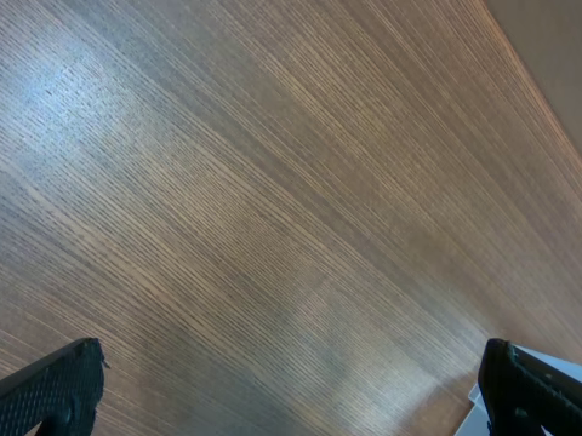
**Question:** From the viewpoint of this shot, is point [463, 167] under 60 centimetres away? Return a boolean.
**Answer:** True

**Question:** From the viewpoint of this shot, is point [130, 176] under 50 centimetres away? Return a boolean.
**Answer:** True

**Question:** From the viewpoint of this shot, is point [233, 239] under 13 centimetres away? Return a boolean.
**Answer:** False

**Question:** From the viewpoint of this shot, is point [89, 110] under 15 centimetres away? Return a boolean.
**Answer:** False

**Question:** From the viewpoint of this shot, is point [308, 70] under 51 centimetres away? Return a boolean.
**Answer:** True

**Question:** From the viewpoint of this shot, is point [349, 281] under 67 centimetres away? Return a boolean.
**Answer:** True

